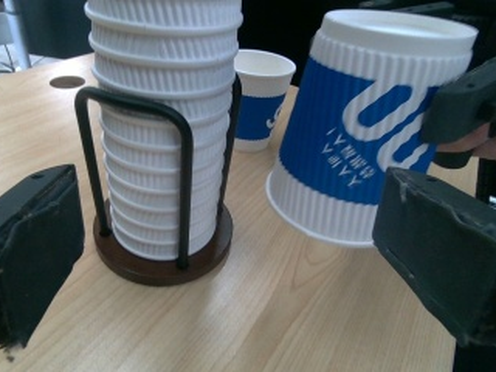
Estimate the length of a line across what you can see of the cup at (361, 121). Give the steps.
Actual size ≈ 5.2 cm
Endpoints: (297, 100), (420, 141)
Size in the image = √((420 − 297)² + (141 − 100)²) = 130 px
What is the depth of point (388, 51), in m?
0.120
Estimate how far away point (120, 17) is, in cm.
14.4
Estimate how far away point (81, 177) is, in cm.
31.6
